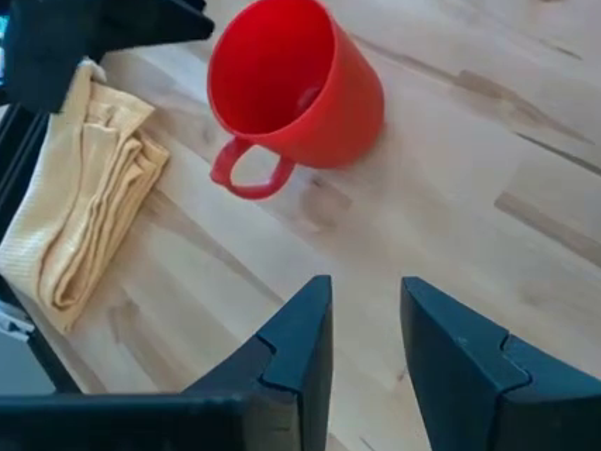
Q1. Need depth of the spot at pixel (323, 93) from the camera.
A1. The spot at pixel (323, 93) sits about 233 millimeters away.

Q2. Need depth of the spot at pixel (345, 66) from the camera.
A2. The spot at pixel (345, 66) sits about 243 millimeters away.

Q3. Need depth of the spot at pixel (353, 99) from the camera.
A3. The spot at pixel (353, 99) sits about 260 millimeters away.

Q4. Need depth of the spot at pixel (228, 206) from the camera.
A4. The spot at pixel (228, 206) sits about 369 millimeters away.

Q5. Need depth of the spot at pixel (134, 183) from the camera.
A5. The spot at pixel (134, 183) sits about 399 millimeters away.

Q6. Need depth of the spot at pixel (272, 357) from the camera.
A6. The spot at pixel (272, 357) sits about 66 millimeters away.

